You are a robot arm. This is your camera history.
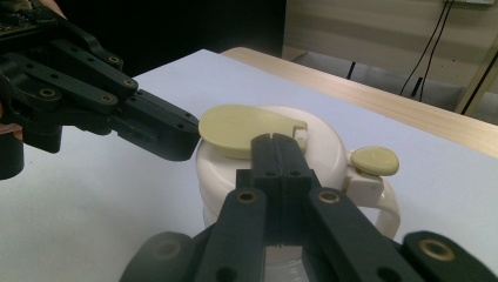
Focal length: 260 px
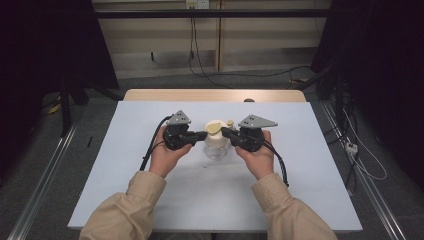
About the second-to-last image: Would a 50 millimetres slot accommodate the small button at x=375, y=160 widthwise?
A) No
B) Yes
B)
